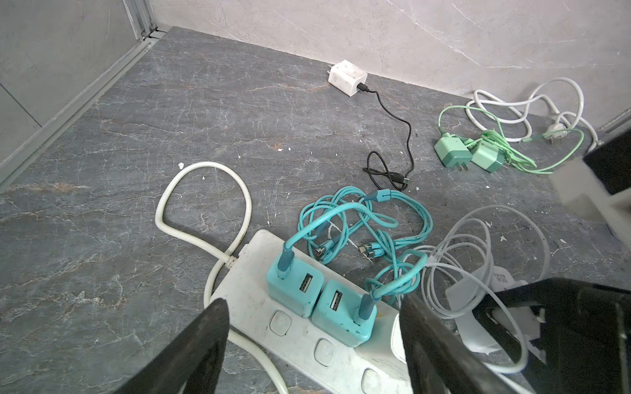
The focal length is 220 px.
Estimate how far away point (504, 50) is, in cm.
48.1
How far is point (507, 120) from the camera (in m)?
0.51
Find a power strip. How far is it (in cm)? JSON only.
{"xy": [331, 363], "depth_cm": 17.6}
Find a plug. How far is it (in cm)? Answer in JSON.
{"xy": [342, 317], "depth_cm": 15.3}
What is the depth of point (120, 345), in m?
0.18
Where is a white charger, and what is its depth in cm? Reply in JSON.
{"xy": [347, 74], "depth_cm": 41.9}
